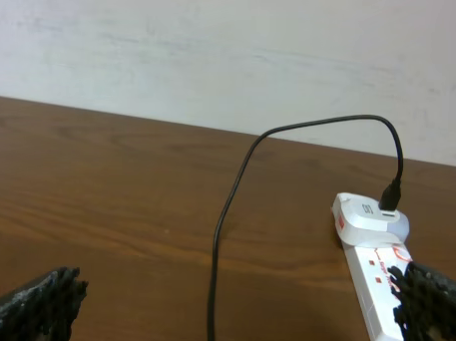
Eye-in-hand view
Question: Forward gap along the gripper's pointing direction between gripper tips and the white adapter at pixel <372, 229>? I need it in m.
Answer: 0.200m

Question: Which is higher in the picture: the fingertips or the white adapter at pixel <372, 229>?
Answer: the white adapter at pixel <372, 229>

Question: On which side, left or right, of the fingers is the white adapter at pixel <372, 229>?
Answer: right

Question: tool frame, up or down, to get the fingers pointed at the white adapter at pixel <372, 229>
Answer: down

